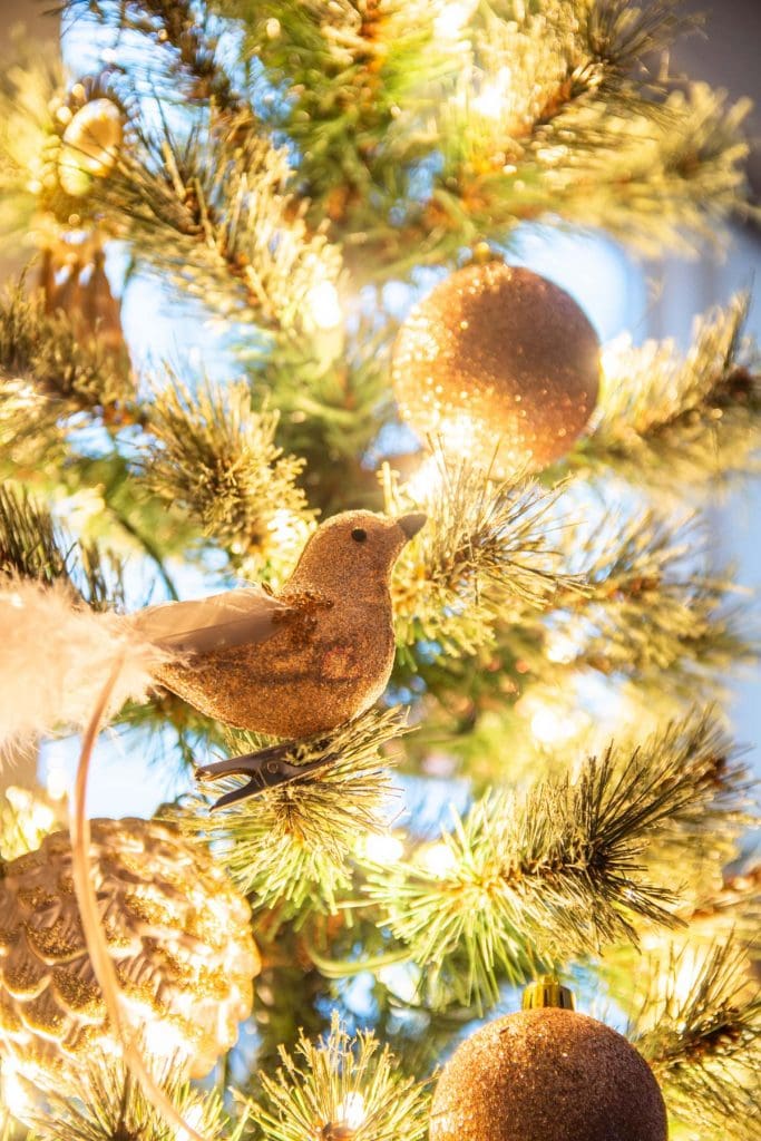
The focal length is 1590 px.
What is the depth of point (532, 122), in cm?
65.5
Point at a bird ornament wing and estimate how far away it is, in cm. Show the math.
Location: (212, 621)
Endpoints: (137, 630), (292, 610)
Size in pixels = √((292 − 137)² + (630 − 610)²) = 156 px
Real size ≈ 4.9 cm
Depth = focal length × real size ÷ size in pixels = 1590 × 4.9 ÷ 156 = 49.9 cm
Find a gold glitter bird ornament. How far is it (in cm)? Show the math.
Location: (291, 634)
Endpoints: (184, 699), (423, 523)
Size in pixels = √((423 − 184)² + (699 − 523)²) = 297 px
Real size ≈ 9.6 cm
Depth = focal length × real size ÷ size in pixels = 1590 × 9.6 ÷ 297 = 51.4 cm
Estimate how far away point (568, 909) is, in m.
0.55
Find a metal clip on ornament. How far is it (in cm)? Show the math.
Location: (257, 771)
Endpoints: (196, 779), (329, 757)
Size in pixels = √((329 − 196)² + (779 − 757)²) = 135 px
Real size ≈ 4.3 cm
Depth = focal length × real size ÷ size in pixels = 1590 × 4.3 ÷ 135 = 50.6 cm
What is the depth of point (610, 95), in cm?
63.5
